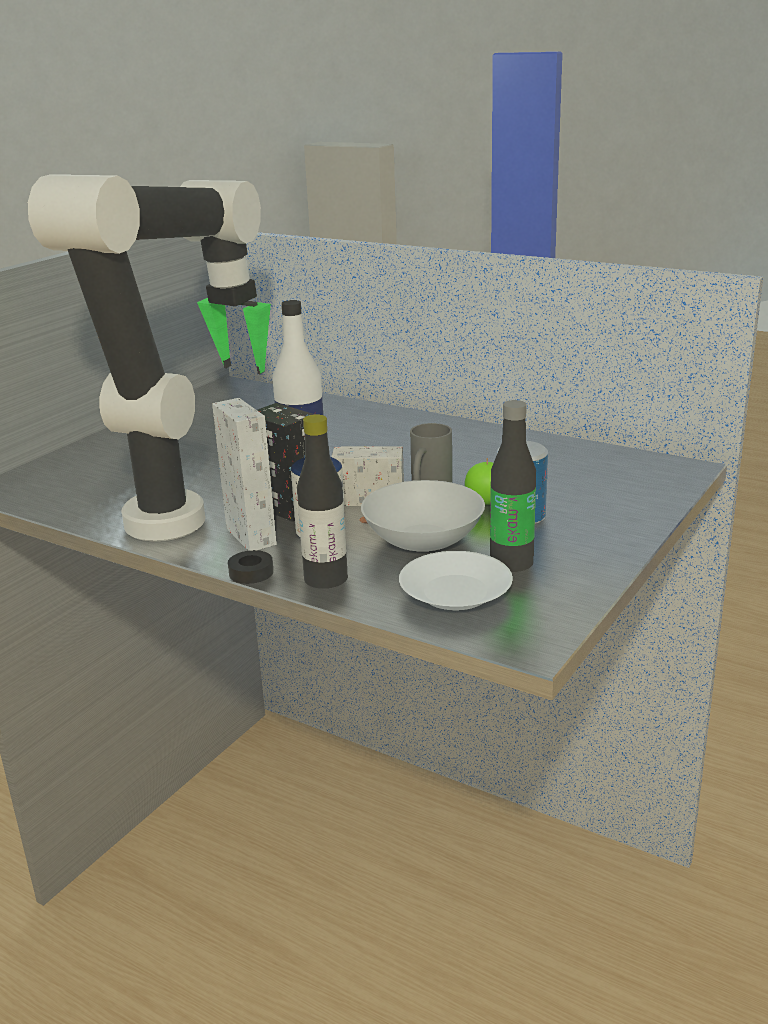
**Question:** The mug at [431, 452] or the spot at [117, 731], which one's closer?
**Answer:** the mug at [431, 452]

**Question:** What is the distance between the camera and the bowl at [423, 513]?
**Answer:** ~5.1 feet

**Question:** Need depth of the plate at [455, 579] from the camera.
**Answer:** ~4.6 feet

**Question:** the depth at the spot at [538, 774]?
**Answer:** ~7.4 feet

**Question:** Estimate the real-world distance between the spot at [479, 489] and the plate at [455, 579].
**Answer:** ~0.7 feet

